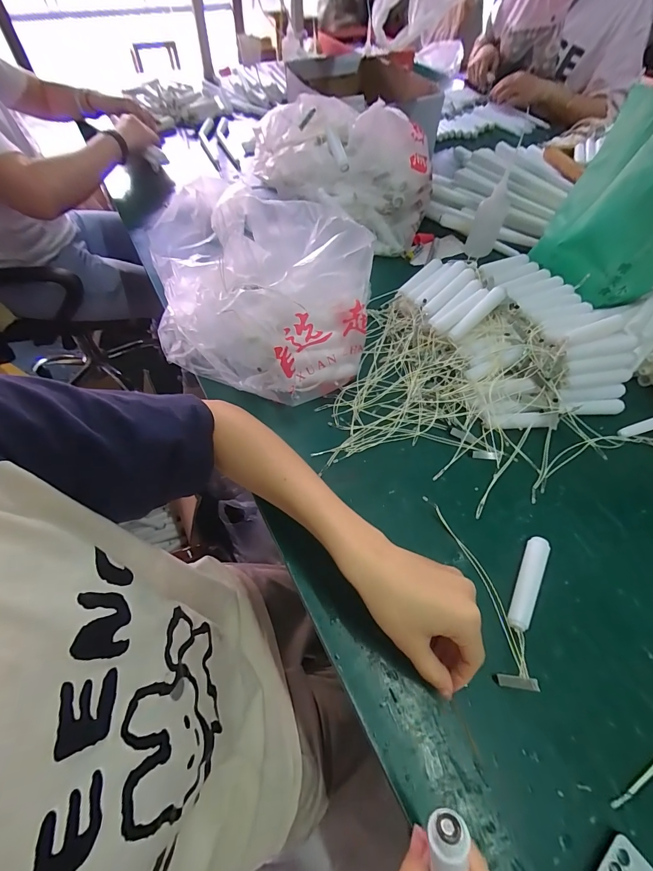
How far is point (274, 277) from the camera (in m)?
0.38
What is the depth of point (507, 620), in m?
0.33
